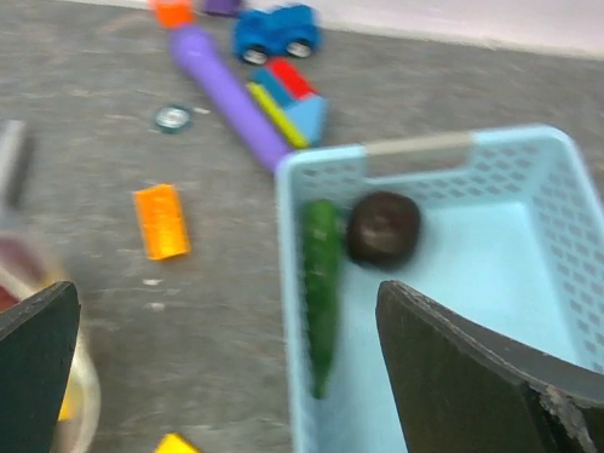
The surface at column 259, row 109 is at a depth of 51.0cm.
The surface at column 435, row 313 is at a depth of 11.9cm.
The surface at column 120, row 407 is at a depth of 39.7cm.
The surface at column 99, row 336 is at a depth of 42.8cm.
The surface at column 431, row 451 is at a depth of 11.3cm.
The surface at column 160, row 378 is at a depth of 40.7cm.
